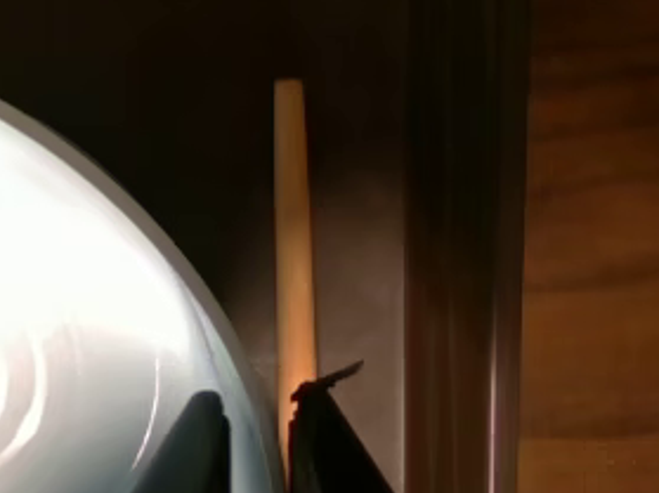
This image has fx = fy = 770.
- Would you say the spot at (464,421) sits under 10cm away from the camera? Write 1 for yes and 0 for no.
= 0
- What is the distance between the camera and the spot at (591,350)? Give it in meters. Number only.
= 0.145
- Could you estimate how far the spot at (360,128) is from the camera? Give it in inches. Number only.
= 5.0
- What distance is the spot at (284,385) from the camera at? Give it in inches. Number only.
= 5.4
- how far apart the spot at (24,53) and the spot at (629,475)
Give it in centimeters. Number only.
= 13.3
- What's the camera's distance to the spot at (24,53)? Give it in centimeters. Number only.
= 11.8
